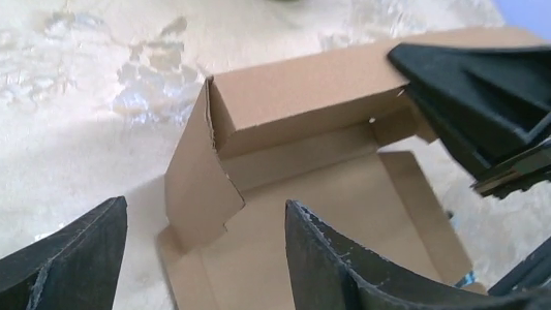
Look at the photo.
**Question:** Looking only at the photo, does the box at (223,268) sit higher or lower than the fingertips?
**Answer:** lower

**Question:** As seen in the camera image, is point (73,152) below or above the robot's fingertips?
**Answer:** above

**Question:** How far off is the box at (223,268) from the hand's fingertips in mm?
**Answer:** 153

